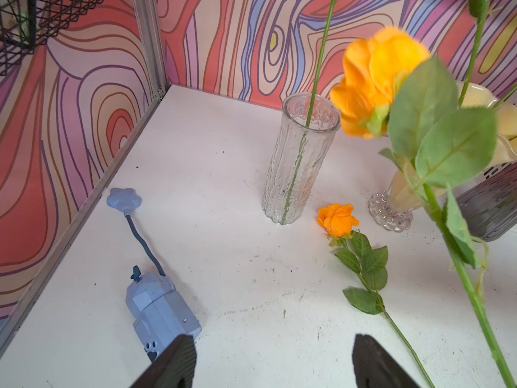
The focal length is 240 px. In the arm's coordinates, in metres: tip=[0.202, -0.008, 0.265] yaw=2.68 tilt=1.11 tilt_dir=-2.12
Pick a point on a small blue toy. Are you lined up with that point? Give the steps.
Small blue toy: pixel (164, 316)
Where the gripper would land if lowered straight down: (234, 385)
Error right in the image ≈ -0.088 m
Error up in the image ≈ 0.058 m
Image right, in the arm's axes = (cos(yaw), sin(yaw)) = (cos(2.68), sin(2.68)) = (-0.895, 0.445)
Image up, in the arm's axes = (-sin(yaw), cos(yaw)) = (-0.445, -0.895)
Move = error right * image right + error up * image up = -0.088 * (-0.895, 0.445) + 0.058 * (-0.445, -0.895) = (0.053, -0.091) m
Target = tip + move = (0.202, -0.008) + (0.053, -0.091) = (0.255, -0.099) m
Length of the move = sqrt(0.053^2 + (-0.091)^2) = 0.105 m
Lined up (within 0.02 m)? 0.105 >= 0.02, so no
